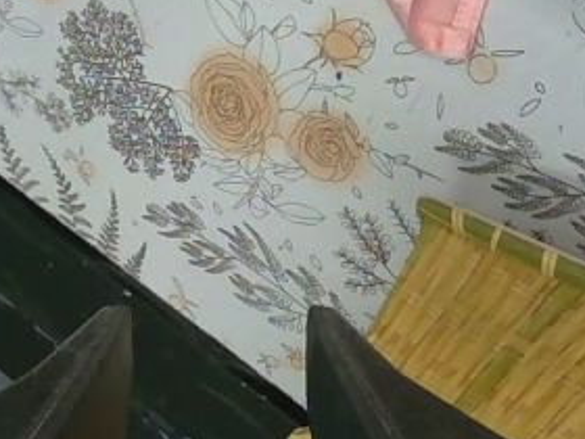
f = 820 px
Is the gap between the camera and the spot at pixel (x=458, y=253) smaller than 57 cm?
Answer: Yes
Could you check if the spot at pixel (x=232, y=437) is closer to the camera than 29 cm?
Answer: No
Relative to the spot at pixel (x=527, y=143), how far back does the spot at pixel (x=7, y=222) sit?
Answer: 15.3 cm
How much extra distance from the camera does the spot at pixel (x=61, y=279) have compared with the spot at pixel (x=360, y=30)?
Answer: 13.4 cm
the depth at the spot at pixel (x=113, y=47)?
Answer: 33.4 cm
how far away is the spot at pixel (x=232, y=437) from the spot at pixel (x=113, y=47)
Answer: 18.9 cm
